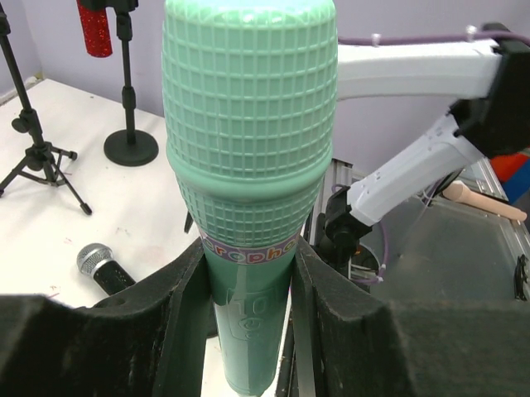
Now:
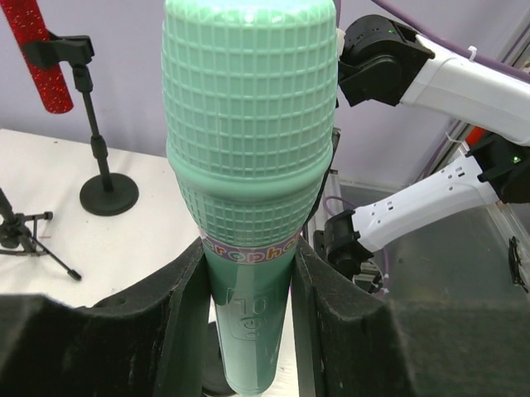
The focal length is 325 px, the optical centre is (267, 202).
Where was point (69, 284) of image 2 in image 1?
[80, 216]
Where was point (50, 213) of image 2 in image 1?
[75, 154]
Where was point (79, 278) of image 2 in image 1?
[90, 212]
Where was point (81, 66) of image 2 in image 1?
[124, 14]
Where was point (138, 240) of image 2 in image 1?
[150, 191]
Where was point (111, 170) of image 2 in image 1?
[137, 126]
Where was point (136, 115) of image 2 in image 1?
hidden
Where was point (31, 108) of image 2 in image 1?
[75, 63]
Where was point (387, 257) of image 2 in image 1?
[387, 250]
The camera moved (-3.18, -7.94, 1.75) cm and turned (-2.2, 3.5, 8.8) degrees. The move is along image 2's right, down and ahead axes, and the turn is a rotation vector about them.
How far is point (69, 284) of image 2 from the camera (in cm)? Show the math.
Same point in image 1: (80, 216)
Lens distortion: small
Without the rotation = (80, 216) rotated by (2.2, -3.5, -8.8) degrees = (57, 235)
Parallax in y = 235 - 284 = -49 px
Pixels from centre = 235 - 202 = 33 px
Depth = (focal length × move down - pixels from centre × move ahead) / parallax = (325 × (-7.94) - 33 × 1.75) / (-49) = (-2580.5 - 57.75) / (-49) = -2638.25 / (-49) = 53.8 cm
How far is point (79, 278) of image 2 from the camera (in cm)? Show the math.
Same point in image 1: (90, 212)
Lens distortion: small
Without the rotation = (90, 212) rotated by (2.2, -3.5, -8.8) degrees = (67, 229)
Parallax in y = 229 - 278 = -49 px
Pixels from centre = 229 - 202 = 27 px
Depth = (focal length × move down - pixels from centre × move ahead) / parallax = (325 × (-7.94) - 27 × 1.75) / (-49) = (-2580.5 - 47.25) / (-49) = -2627.75 / (-49) = 53.6 cm
